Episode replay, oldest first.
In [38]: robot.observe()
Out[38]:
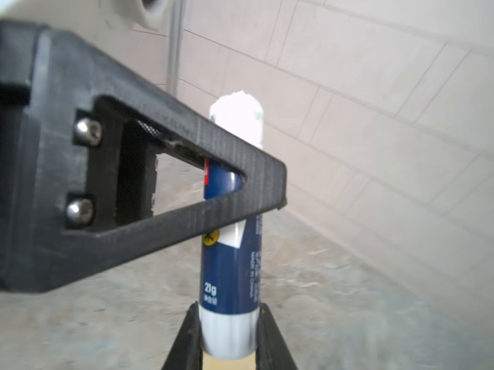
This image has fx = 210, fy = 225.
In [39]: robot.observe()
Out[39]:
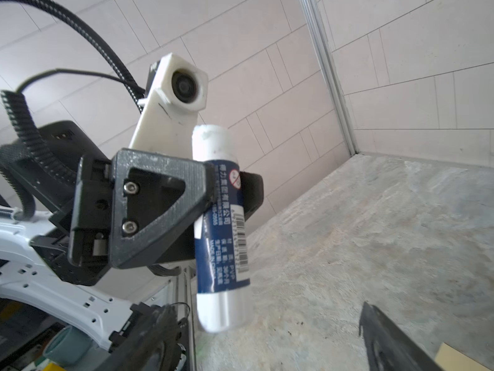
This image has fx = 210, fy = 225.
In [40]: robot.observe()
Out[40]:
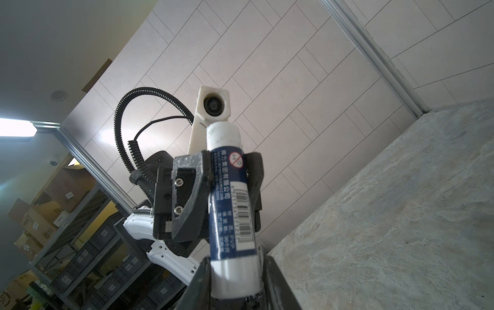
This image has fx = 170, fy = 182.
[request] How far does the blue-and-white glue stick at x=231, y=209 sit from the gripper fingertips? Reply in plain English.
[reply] About 30 mm.
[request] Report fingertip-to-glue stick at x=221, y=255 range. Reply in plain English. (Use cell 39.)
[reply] My estimate: 33 mm.
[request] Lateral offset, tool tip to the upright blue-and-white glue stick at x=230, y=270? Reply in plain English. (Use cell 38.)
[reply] That's 1 mm to the right.
